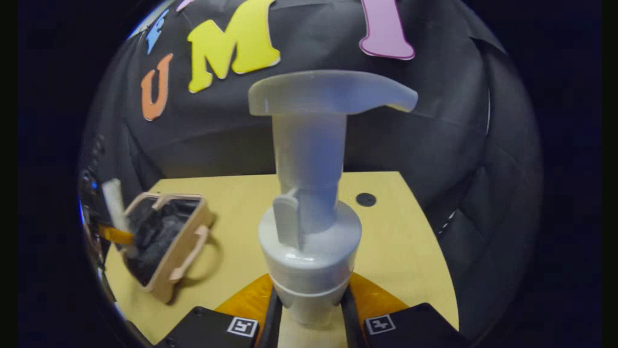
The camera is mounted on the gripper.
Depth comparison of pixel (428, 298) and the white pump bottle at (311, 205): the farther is pixel (428, 298).
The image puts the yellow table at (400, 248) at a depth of 364 millimetres.
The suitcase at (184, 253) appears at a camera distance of 339 millimetres.
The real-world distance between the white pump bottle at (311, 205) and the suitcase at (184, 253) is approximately 421 millimetres.
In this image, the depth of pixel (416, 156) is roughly 645 millimetres.
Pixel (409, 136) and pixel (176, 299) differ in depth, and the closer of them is pixel (176, 299).
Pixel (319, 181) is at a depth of 67 millimetres.
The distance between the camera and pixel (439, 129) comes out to 580 millimetres.
